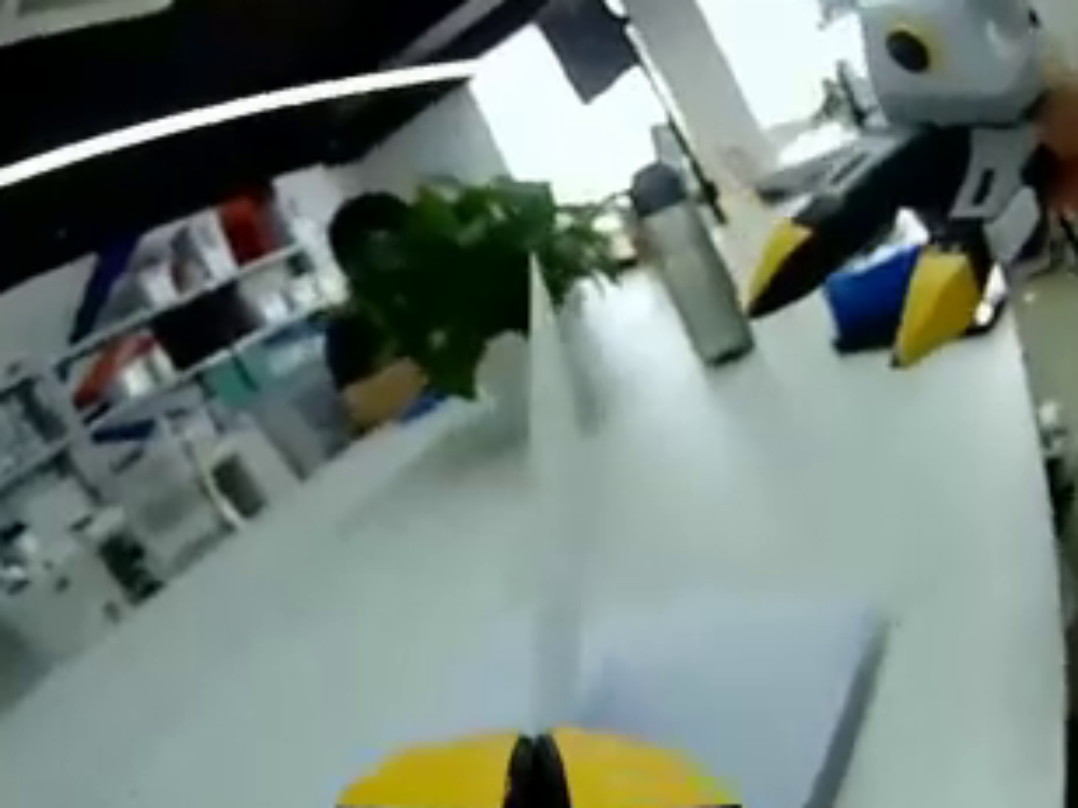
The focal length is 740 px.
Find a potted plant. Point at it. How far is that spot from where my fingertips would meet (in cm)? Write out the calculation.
Where the fingertips would meet: pixel (510, 707), depth ≈ 12.4 cm
Potted plant: pixel (439, 281), depth ≈ 83.5 cm
Ahead = object depth − fingertip depth = 83.5 − 12.4 = 71.1 cm
Right of the fingertips ≈ -9.6 cm
Down from the fingertips ≈ -21.2 cm
Straight-line distance = √(ahead² + right² + down²) = √(71.1² + (-9.6)² + (-21.2)²) = 74.8 cm
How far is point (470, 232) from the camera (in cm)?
82.5
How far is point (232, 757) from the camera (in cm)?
48.6
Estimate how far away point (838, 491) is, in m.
0.449
